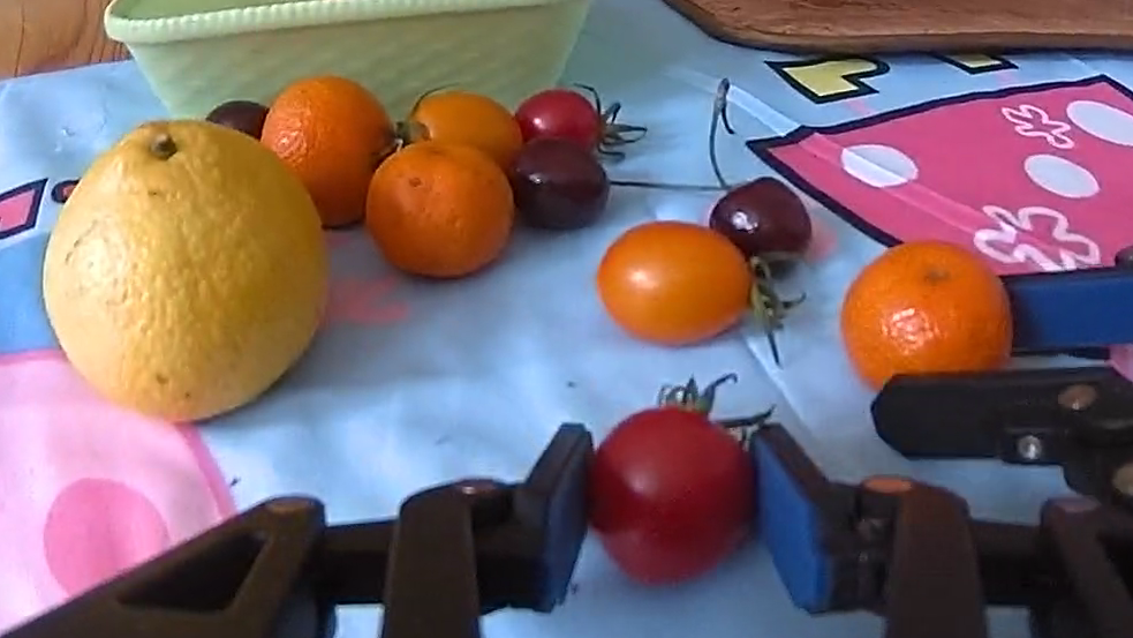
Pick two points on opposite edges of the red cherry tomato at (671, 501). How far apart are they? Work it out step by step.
Physical size ≈ 3.1 cm
Edges: (671, 404), (671, 585)
Apparent size = 585 - 404 = 181 px
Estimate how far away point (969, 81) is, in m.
0.349
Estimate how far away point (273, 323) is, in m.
0.156
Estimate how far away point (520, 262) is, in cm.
22.0
